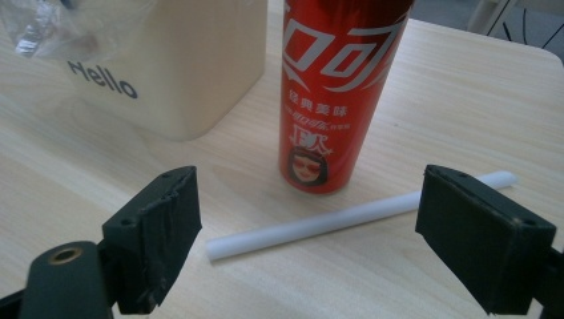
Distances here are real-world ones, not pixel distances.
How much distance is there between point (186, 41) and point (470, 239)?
18.0cm

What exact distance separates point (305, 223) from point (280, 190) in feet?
0.110

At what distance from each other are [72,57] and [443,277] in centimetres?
25.9

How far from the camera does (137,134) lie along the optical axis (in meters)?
0.243

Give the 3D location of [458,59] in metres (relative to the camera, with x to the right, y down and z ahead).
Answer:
(0.207, -0.118, 0.337)

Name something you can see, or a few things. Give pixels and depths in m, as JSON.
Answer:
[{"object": "upright red drink can", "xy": [333, 93], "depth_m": 0.139}, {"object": "white plastic straw", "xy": [346, 219], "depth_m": 0.194}]

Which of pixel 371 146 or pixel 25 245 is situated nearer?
pixel 25 245

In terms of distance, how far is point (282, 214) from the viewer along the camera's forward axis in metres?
0.201

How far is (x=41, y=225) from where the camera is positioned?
0.624 ft

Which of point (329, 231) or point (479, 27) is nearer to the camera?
point (329, 231)

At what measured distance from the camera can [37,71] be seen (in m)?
0.292

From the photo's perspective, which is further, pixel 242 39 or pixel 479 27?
pixel 479 27

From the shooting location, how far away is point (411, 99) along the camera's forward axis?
0.286m

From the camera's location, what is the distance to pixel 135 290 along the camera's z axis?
0.065 m

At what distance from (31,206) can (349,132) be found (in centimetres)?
21.9

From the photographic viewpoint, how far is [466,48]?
35.4cm

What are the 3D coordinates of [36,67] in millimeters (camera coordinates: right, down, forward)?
(-252, -95, 296)

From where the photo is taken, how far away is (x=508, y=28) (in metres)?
1.632
